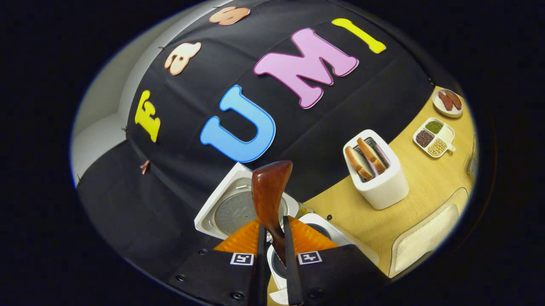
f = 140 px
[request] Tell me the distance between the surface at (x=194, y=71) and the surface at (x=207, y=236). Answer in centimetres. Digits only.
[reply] 119.6
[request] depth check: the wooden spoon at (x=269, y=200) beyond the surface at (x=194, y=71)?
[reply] No
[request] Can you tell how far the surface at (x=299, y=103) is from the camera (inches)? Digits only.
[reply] 19.0
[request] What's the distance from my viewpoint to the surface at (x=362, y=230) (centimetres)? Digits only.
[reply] 28.7
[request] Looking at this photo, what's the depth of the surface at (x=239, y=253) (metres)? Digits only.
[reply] 0.065
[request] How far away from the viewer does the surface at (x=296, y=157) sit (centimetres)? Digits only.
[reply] 59.3
